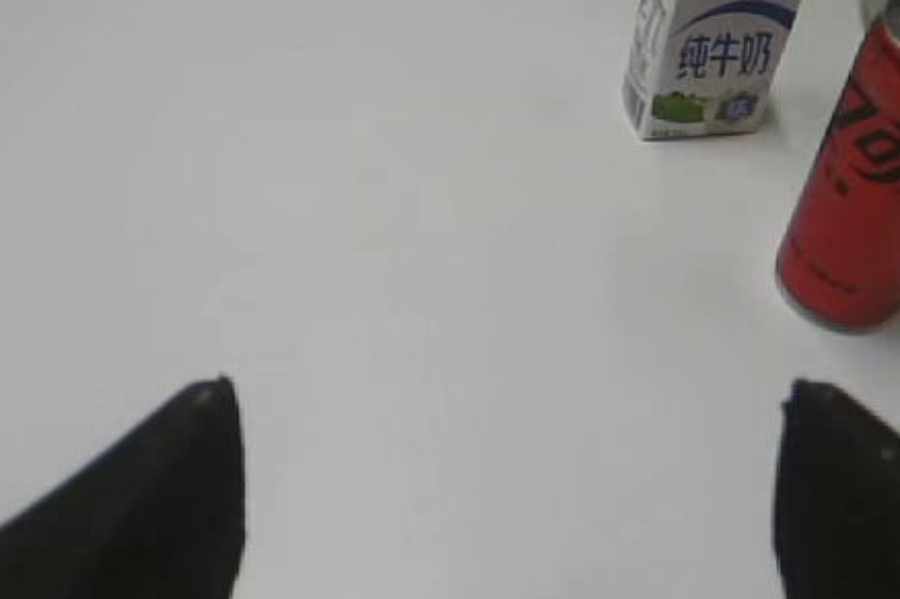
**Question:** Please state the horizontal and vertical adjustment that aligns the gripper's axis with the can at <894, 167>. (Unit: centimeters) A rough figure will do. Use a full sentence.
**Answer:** To center the can at <894, 167> on the tool axis, the gripper moves 14 centimeters right and 5 centimeters down.

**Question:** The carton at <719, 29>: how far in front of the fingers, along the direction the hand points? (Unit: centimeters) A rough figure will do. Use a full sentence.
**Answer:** Projected onto the approach axis, the distance from the fingertips to the carton at <719, 29> comes to 35 centimeters.

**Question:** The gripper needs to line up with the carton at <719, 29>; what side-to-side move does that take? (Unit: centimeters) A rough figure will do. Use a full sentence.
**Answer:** The horizontal offset in the image from the tool tip to the carton at <719, 29> is 10 centimeters right.

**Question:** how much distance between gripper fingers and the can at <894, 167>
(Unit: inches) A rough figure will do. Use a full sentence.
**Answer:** Measured at the fingertips, my distance to the can at <894, 167> is 11 inches.

